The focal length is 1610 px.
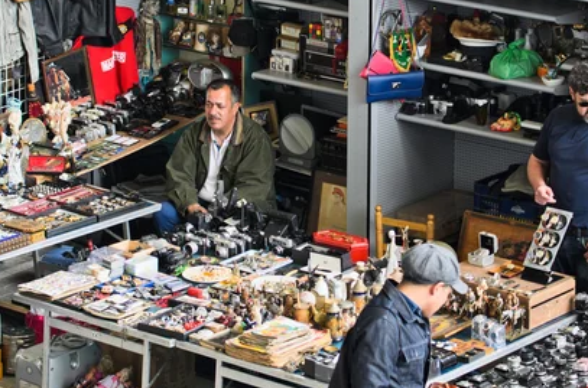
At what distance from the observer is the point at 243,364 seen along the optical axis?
789 centimetres

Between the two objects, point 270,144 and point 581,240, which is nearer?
point 581,240

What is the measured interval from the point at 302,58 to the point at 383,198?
1324 mm

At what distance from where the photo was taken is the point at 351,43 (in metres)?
9.97

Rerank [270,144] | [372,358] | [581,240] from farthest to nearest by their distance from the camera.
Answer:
[270,144] > [581,240] > [372,358]

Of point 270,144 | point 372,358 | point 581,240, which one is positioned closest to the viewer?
point 372,358

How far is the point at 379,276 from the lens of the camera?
8624 millimetres

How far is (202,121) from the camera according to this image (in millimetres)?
10506

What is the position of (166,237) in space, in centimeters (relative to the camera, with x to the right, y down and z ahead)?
(-75, 26, 956)

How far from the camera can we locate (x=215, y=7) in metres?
11.7

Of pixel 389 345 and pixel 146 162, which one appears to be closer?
pixel 389 345

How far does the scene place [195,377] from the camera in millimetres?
9300

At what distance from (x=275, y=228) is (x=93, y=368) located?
4.79 feet

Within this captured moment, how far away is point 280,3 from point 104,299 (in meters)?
3.01

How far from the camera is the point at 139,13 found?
11.8m

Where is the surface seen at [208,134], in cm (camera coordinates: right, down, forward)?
(-55, -38, 1041)

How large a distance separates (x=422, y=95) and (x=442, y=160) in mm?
622

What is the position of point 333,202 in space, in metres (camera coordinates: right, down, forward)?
(0.26, 0.06, 10.67)

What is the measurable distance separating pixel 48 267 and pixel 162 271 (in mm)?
1369

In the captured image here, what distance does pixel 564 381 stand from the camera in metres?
7.84

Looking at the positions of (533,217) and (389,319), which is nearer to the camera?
(389,319)

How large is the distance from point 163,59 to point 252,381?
4672 millimetres

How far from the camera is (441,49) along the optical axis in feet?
33.8
